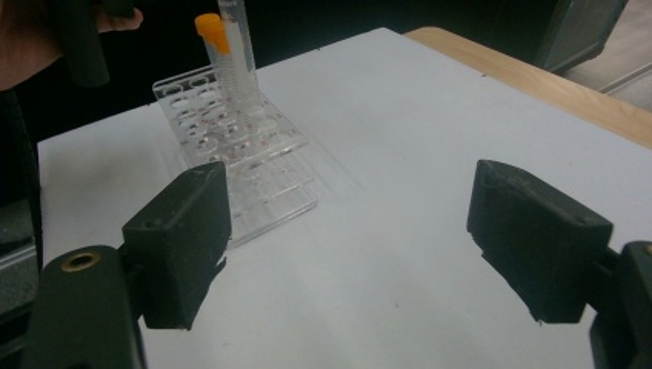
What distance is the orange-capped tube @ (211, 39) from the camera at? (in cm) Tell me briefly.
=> Relative to the camera, the orange-capped tube @ (211, 39) sits at a depth of 27.2 cm.
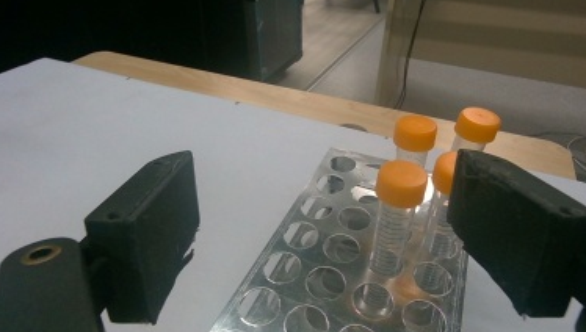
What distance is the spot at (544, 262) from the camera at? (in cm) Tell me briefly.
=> Relative to the camera, the spot at (544, 262) sits at a depth of 7.0 cm.
